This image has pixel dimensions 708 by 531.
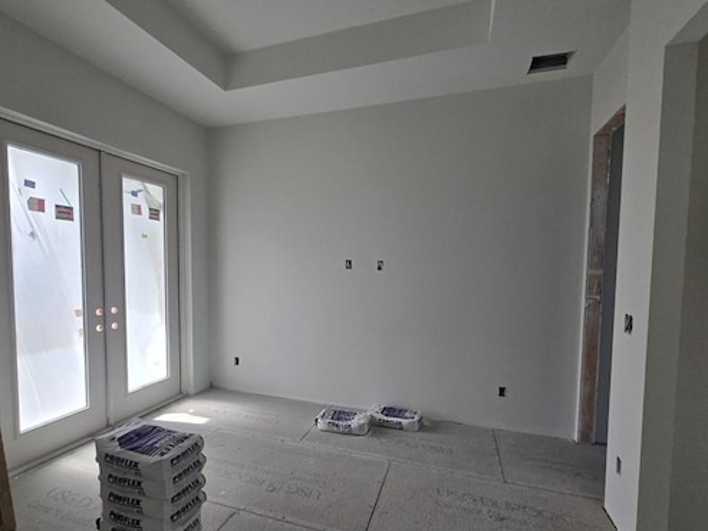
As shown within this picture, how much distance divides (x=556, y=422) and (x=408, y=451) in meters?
1.38

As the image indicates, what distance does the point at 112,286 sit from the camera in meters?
2.88

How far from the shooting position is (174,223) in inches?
144

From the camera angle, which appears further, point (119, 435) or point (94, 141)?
point (94, 141)

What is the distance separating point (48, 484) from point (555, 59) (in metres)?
4.83

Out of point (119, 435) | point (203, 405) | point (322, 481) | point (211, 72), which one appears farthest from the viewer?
point (203, 405)

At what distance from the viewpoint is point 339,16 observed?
8.91ft

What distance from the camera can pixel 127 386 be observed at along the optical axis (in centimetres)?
301

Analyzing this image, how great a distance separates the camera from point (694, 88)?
1.77 metres

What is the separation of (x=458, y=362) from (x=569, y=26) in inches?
103

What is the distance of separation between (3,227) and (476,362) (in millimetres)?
3824

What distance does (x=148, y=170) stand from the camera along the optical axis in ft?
10.8

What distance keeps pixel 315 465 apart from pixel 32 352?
225cm

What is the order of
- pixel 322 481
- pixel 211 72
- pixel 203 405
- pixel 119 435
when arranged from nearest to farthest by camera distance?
1. pixel 119 435
2. pixel 322 481
3. pixel 211 72
4. pixel 203 405

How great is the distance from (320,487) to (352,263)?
2.03 metres

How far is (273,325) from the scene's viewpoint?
12.5ft

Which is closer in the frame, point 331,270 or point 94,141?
point 94,141

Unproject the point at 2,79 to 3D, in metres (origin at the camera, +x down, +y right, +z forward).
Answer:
(-1.16, -2.22, 2.06)

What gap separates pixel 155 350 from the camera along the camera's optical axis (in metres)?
3.41

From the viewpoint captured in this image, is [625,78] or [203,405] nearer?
[625,78]

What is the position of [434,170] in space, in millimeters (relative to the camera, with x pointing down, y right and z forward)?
(-870, 719, 3385)

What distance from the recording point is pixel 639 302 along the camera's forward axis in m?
1.89

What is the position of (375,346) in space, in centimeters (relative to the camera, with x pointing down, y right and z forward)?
(84, 19, 351)
